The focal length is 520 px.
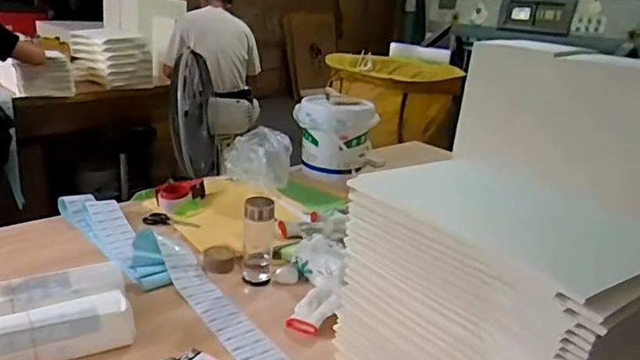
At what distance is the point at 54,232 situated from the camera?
47.56 inches

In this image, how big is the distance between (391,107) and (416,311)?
2.050m

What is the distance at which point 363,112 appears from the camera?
1673 millimetres

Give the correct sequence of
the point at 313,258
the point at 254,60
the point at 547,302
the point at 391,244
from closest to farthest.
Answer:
the point at 547,302 < the point at 391,244 < the point at 313,258 < the point at 254,60

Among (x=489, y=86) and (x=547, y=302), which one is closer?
(x=547, y=302)

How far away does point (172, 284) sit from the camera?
1.069 meters

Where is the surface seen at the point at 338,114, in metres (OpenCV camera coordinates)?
(0.055, -0.204, 1.637)

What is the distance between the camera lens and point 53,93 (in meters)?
2.443

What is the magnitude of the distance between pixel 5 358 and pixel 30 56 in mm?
1615

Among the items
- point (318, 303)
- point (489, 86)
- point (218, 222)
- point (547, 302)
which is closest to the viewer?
point (547, 302)

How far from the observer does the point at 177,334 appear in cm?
90.1

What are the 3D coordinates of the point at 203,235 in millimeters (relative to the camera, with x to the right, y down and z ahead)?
(-289, 138, 1282)

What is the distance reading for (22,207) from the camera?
2452 millimetres

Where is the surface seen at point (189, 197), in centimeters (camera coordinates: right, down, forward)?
(-35.2, 4.8, 138.9)

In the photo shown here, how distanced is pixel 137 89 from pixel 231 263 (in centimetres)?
177.0

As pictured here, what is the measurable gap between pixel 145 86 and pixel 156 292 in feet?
6.064

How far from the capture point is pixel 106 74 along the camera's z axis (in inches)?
101.92

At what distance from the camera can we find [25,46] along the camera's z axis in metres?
2.007

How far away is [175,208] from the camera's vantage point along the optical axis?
53.67 inches

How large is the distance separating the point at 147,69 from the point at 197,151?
43.01 inches

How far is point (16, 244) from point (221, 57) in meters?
1.762

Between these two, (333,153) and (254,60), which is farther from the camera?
(254,60)

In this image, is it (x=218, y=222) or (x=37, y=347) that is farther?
(x=218, y=222)
